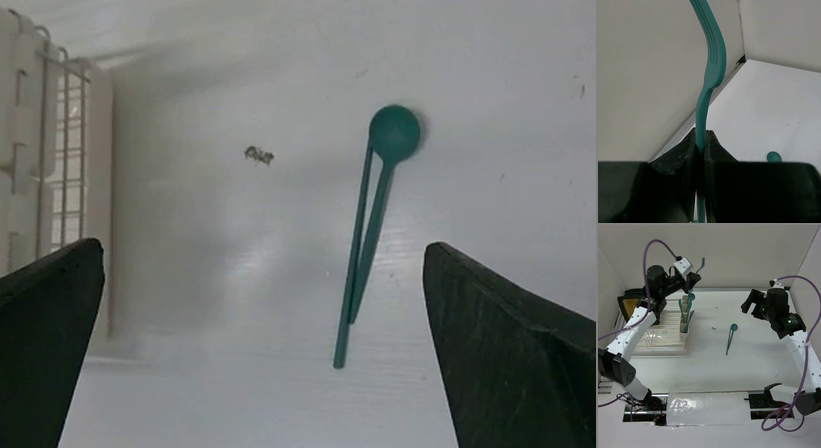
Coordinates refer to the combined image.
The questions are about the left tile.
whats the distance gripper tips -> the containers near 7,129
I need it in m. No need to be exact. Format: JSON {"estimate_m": 0.35}
